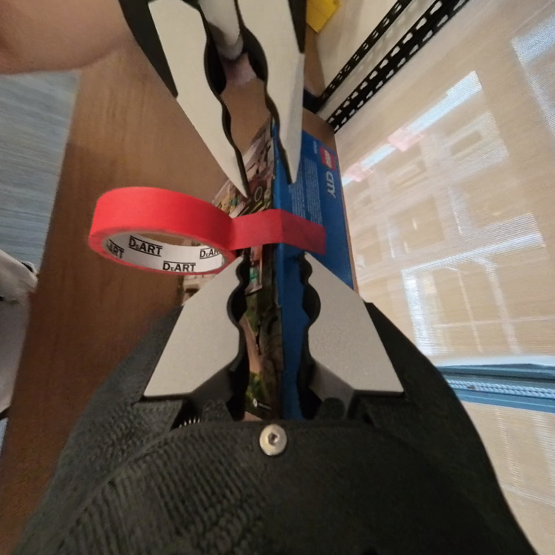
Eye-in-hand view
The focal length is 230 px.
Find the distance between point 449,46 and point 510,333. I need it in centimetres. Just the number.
58.6
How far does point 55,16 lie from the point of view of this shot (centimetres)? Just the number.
21.7
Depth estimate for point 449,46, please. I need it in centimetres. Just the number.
48.9
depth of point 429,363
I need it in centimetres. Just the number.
7.1
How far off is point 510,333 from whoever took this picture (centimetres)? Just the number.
37.6
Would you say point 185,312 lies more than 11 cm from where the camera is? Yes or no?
no
